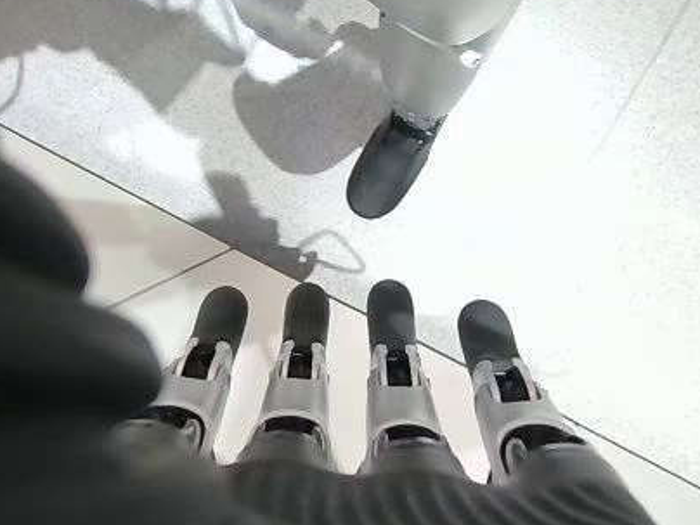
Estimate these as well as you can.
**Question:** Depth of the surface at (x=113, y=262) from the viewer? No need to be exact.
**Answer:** 36 centimetres.

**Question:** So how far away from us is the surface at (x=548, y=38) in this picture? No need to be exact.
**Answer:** 56 centimetres.

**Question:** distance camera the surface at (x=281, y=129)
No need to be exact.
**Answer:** 60 centimetres.

